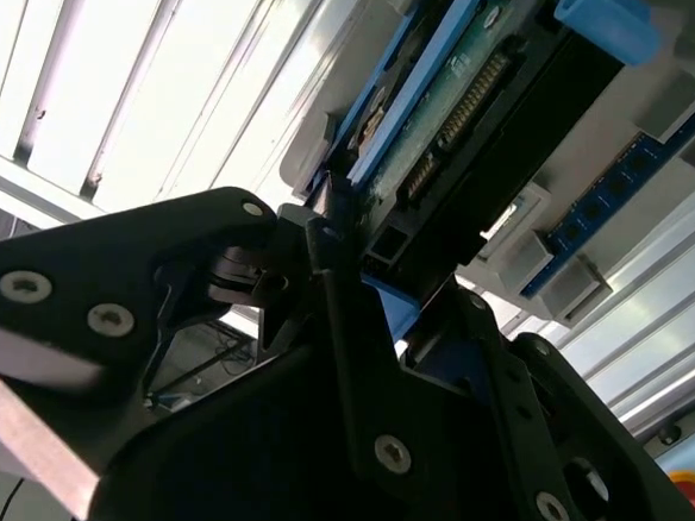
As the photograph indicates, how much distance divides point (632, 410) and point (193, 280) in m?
0.396

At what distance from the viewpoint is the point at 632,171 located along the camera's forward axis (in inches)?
9.56

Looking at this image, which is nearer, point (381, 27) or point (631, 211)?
point (381, 27)

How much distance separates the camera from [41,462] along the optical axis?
0.061 meters

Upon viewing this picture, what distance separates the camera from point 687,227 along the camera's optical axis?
0.939 ft

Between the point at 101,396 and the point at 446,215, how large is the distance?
8.0cm

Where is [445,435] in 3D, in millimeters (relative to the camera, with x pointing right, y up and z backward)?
(17, -30, -80)

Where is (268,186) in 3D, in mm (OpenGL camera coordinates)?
(-47, 44, -279)

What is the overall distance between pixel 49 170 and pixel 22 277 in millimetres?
253

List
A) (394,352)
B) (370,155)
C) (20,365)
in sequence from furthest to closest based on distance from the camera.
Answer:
(370,155), (394,352), (20,365)

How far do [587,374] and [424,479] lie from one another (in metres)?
0.340

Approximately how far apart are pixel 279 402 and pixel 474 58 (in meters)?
0.085

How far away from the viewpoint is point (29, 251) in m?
0.071

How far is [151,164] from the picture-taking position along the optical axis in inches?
10.76

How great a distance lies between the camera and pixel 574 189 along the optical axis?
0.265 meters

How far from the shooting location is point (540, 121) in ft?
0.331

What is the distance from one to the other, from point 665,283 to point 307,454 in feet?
1.061

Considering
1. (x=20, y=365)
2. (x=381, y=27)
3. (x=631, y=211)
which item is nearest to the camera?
(x=20, y=365)

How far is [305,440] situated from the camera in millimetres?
69

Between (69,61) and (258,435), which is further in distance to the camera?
(69,61)

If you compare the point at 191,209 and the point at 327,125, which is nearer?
the point at 191,209

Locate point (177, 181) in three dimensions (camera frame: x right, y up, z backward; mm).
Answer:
(-101, 47, -279)

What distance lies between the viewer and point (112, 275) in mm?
75
